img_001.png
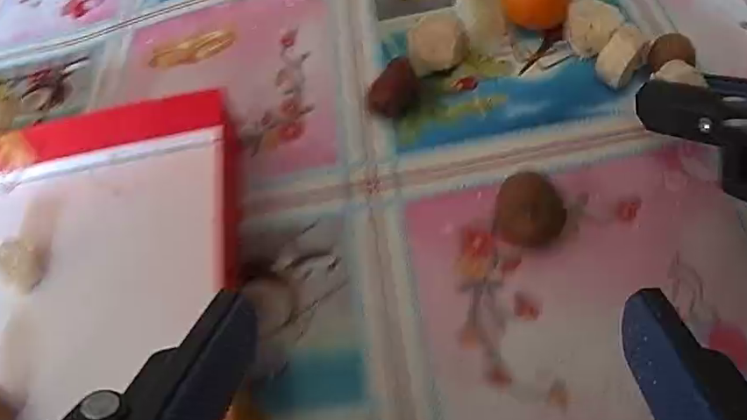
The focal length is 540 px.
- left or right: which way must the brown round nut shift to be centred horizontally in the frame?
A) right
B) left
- B
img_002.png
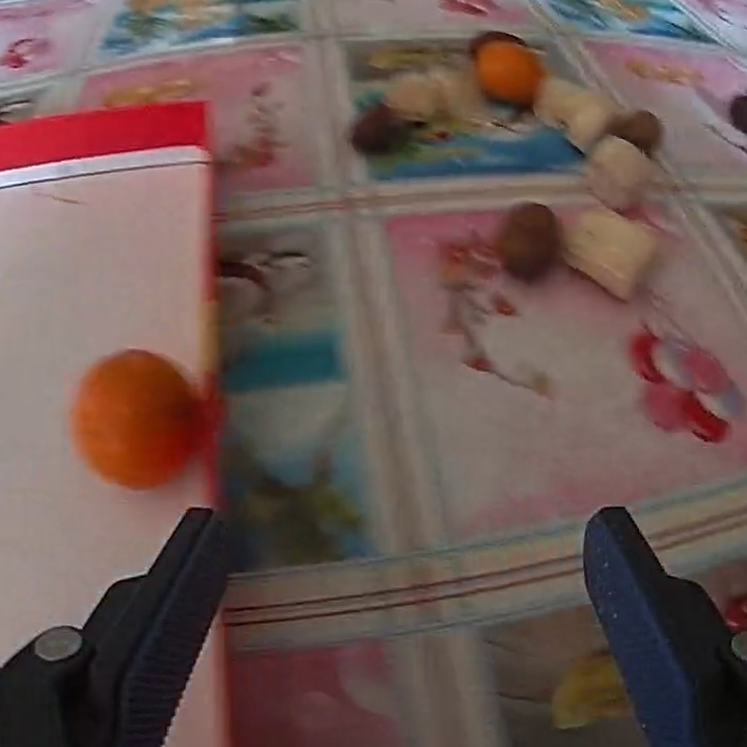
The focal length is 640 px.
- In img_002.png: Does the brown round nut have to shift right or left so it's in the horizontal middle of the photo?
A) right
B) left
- B
